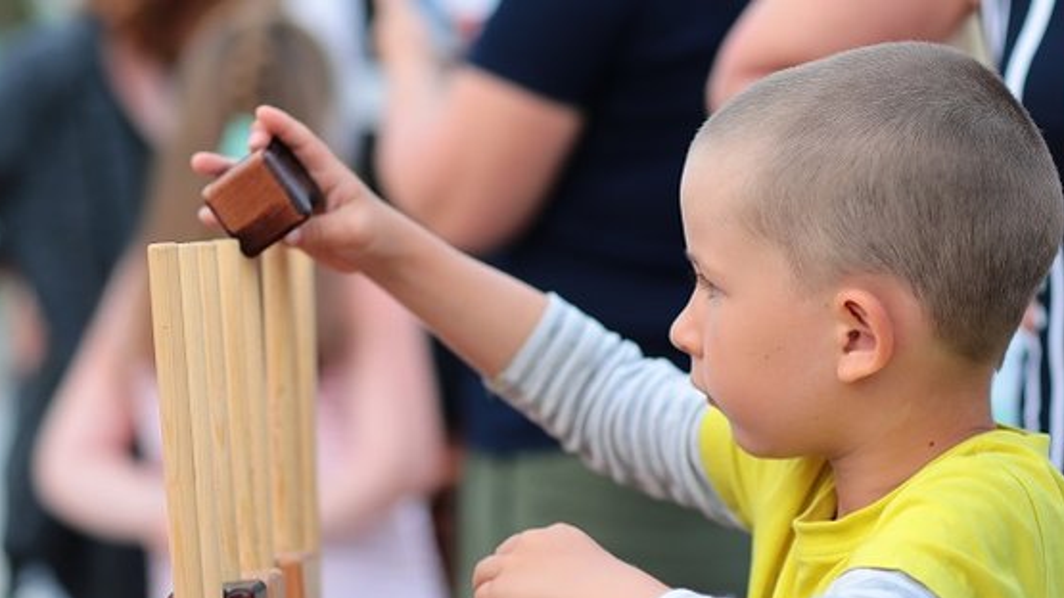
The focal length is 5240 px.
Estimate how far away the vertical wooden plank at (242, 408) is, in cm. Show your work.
Opposite edges: (234, 241), (257, 576)
Physical span ≈ 15.6 cm
Apparent span = √((257 − 234)² + (576 − 241)²) = 336 px
Depth = focal length × physical span ÷ apparent span = 5240 × 15.6 ÷ 336 = 243.3 cm
